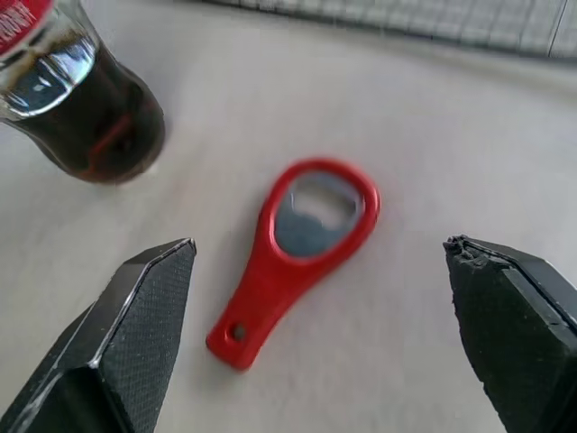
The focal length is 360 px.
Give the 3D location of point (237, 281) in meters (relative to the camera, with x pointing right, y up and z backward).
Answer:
(-0.018, -0.026, -0.140)

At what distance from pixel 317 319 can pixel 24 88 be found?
5.17 inches

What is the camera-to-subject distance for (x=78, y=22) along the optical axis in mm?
126

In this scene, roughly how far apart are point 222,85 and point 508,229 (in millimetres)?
148

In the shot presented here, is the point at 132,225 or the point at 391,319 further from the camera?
the point at 132,225

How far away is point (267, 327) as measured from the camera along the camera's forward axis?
129 millimetres

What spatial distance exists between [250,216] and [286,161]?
1.18 inches

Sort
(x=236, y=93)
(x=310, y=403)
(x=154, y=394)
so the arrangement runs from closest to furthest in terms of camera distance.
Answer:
(x=154, y=394), (x=310, y=403), (x=236, y=93)

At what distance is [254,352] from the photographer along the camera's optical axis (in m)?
0.127

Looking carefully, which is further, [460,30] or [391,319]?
[460,30]

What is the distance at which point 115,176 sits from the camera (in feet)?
0.555

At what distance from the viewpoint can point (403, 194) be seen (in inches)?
5.56

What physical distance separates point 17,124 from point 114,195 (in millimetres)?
49

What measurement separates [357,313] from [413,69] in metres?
0.116

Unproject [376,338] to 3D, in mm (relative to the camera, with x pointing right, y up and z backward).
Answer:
(32, -42, -121)

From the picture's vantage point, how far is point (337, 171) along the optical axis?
149mm

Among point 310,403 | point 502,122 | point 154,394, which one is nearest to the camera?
point 154,394

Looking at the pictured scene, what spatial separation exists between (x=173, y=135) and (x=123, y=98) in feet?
0.106

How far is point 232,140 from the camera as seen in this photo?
17.1 cm

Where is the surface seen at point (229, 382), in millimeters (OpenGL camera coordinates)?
(-19, -59, -125)

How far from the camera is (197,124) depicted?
0.588ft

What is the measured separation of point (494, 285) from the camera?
0.247ft

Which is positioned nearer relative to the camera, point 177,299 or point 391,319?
point 177,299
